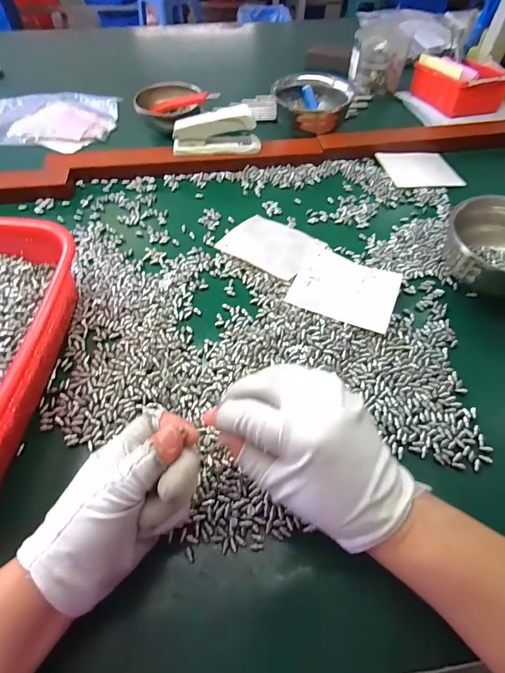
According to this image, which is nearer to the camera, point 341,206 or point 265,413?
point 265,413

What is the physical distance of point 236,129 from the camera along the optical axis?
513mm

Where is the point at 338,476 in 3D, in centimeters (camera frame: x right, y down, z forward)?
(4.9, 7.9, 20.7)

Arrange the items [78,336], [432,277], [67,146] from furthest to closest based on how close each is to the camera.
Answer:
[67,146] > [432,277] > [78,336]

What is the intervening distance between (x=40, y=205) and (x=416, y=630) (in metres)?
0.611

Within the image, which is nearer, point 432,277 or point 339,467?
point 339,467

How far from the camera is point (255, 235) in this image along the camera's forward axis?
45.9 centimetres

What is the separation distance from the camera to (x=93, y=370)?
0.353m

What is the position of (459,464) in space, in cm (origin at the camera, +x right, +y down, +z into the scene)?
(17.1, 10.6, 30.2)

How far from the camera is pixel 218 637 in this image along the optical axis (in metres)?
0.249

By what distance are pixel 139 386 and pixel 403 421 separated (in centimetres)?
24.3

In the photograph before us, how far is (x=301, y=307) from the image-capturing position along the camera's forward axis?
0.393m

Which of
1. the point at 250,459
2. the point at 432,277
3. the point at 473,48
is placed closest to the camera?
the point at 250,459

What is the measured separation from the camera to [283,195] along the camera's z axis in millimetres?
520

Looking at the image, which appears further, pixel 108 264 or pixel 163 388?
pixel 108 264

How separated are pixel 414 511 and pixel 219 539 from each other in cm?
14.0

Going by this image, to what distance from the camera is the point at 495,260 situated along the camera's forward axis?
0.426 meters

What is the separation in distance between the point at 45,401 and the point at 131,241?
226 millimetres

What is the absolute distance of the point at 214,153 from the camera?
53.8 centimetres

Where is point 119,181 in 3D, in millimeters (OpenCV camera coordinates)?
(-196, -228, 539)

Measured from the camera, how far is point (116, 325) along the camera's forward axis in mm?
385

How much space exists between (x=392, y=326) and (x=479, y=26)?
0.632 m

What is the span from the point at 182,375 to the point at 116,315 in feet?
0.356
